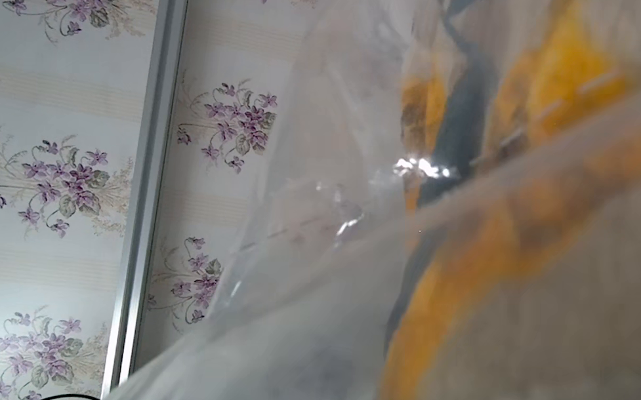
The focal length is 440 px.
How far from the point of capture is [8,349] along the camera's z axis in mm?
651

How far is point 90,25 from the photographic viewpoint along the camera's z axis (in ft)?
2.09

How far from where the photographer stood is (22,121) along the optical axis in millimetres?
639

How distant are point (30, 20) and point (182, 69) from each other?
0.19m

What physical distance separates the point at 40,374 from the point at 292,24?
0.55 metres

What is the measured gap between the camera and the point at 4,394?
65.3cm

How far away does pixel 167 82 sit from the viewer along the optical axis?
1.993ft

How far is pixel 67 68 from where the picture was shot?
0.64 metres

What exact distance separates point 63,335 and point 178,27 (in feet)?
1.33

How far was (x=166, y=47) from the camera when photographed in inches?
23.93

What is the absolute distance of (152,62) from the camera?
604 mm

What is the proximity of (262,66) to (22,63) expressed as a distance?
0.30 m

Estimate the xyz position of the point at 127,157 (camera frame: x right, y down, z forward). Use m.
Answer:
(-0.250, -0.055, 0.646)

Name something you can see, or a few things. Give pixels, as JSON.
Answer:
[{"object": "vacuum bag", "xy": [296, 243]}, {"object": "blanket", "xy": [562, 73]}]

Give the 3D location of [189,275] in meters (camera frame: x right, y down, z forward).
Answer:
(-0.173, 0.097, 0.655)
